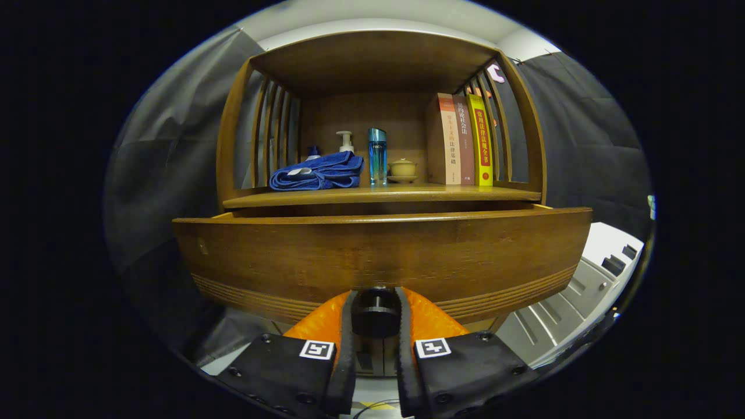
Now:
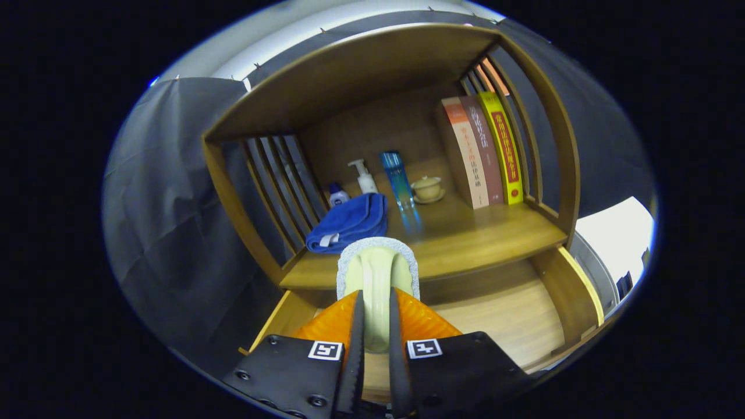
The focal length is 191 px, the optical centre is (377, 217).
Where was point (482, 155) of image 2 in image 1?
[460, 139]
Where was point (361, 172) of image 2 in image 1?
[345, 142]
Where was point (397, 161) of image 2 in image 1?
[382, 138]
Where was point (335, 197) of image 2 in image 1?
[311, 157]
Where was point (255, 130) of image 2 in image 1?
[279, 75]
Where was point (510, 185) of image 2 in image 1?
[482, 167]
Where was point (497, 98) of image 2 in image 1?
[482, 100]
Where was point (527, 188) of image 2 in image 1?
[497, 174]
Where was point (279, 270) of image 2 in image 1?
[232, 189]
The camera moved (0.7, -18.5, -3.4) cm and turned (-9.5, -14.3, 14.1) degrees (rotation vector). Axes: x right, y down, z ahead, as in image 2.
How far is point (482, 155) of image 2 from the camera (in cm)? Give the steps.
In image 1: (460, 139)
Lens distortion: too large to triangulate
Depth by eye ≈ 33.0 cm
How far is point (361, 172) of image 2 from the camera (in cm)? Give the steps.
In image 1: (345, 142)
Lens distortion: too large to triangulate
Depth by eye ≈ 54.8 cm
